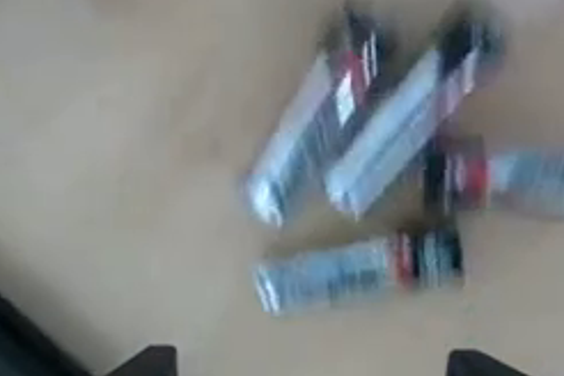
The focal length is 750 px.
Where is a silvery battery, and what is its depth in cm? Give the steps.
Location: (326, 111)
Opposite edges: (266, 220), (375, 24)
Size in pixels = sqrt((375 - 266)^2 + (220 - 24)^2) = 224 px
Actual size: about 5.0 cm
Depth = focal length * actual size / size in pixels = 750 * 5.0 / 224 = 16.7 cm
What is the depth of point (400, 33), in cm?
16.3
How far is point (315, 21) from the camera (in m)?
0.164
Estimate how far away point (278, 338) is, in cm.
19.8
